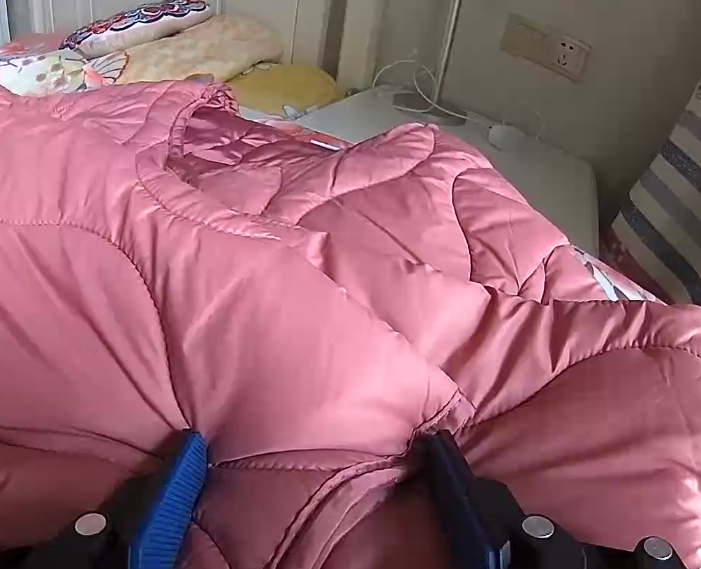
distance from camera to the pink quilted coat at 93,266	11.4 cm
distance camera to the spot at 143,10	73.5 cm
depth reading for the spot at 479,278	16.6 cm
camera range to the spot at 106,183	13.2 cm
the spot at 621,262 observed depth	57.2 cm
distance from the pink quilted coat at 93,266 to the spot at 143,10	95.0 cm
